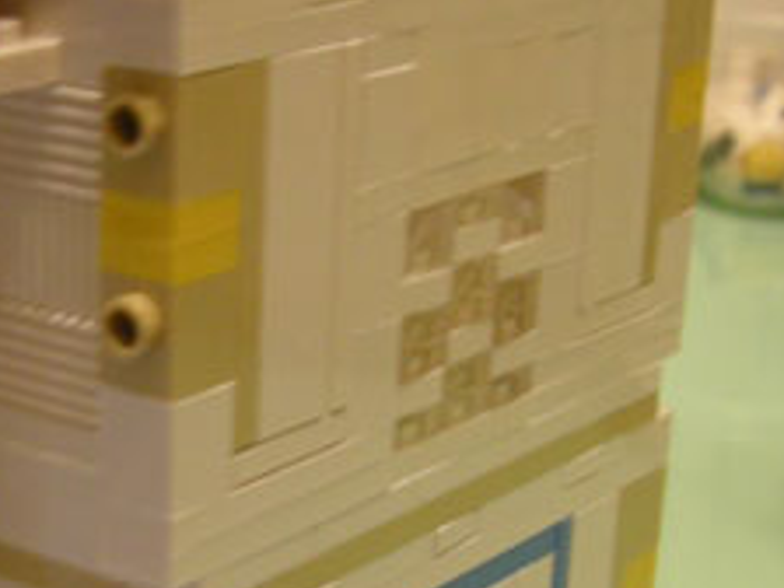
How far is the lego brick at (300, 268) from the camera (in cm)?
19.6
